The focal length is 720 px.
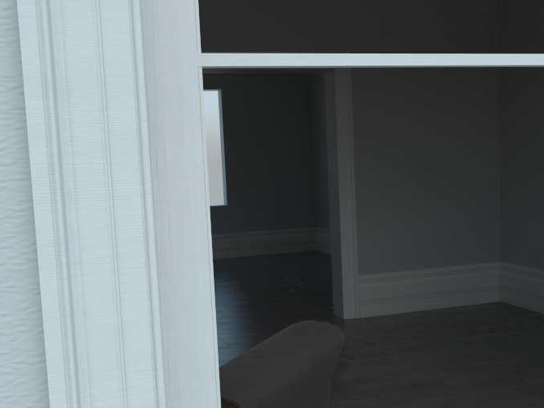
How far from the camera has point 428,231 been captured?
6212 millimetres

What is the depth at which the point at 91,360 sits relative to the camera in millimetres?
811

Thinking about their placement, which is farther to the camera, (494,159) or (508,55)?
(494,159)

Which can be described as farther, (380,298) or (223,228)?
(223,228)

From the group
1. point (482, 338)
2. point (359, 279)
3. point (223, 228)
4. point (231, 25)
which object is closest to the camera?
point (482, 338)

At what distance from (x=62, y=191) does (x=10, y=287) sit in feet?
0.41

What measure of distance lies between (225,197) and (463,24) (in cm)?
511

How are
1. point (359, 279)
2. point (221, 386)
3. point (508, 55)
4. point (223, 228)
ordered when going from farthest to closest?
point (223, 228) → point (359, 279) → point (221, 386) → point (508, 55)

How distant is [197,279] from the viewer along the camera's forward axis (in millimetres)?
1001

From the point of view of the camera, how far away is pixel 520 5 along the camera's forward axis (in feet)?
19.7

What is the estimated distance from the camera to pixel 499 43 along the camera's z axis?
6.31 m

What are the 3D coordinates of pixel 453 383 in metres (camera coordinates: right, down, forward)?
(1.06, 1.04, 4.13)

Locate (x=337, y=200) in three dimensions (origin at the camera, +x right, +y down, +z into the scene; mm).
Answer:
(548, -29, 5967)

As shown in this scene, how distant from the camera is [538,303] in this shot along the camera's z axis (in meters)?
5.90

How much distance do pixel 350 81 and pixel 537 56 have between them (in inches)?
189

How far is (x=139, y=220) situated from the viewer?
827 millimetres

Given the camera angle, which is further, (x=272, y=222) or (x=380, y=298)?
(x=272, y=222)

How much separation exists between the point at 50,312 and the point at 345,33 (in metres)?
5.42

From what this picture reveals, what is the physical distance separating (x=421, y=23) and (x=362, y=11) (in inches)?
21.5

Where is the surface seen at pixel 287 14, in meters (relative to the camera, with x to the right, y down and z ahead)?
(0.13, -1.50, 5.76)

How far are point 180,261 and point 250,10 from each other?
16.2ft

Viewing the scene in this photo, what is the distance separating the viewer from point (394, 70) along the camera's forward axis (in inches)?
238

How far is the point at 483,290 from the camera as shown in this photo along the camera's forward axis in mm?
6358
